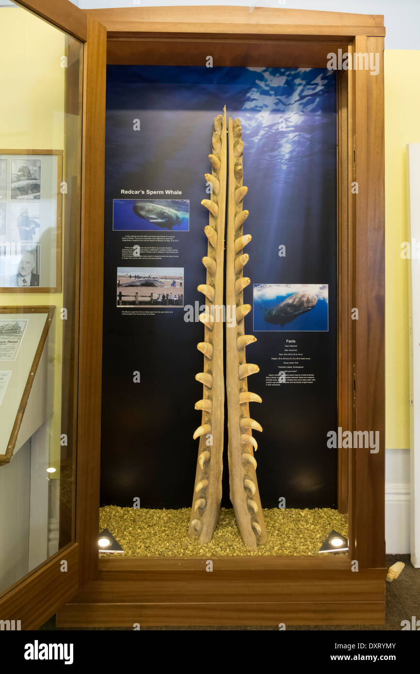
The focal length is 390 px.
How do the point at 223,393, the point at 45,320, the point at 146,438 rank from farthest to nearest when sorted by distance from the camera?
the point at 146,438
the point at 223,393
the point at 45,320

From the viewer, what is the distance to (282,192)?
2250mm

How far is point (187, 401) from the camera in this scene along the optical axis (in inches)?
89.4

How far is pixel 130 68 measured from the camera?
218 centimetres

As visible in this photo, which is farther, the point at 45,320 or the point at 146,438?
the point at 146,438

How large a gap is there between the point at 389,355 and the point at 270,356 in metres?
0.75

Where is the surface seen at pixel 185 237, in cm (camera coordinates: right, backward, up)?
(-14, -223, 57)

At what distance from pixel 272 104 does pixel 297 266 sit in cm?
92

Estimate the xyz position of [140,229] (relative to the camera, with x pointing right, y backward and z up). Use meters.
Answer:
(-0.39, -2.22, 0.61)

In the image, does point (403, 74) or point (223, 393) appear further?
point (403, 74)

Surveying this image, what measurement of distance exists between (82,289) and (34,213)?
13.6 inches

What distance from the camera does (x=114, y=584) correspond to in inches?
69.9

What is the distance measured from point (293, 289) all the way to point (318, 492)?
1.19 m

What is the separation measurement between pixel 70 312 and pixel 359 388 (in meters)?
1.32

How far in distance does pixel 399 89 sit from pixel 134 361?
89.7 inches

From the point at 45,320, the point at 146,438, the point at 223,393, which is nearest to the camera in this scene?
the point at 45,320

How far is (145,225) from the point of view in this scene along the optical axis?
2.22 m

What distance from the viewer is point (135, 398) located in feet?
7.43

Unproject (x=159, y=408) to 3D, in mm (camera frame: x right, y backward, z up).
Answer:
(-292, -2266, -413)

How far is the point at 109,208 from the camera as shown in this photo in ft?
7.29

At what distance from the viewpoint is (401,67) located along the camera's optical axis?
2.36 metres

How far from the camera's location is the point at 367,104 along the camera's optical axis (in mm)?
1777
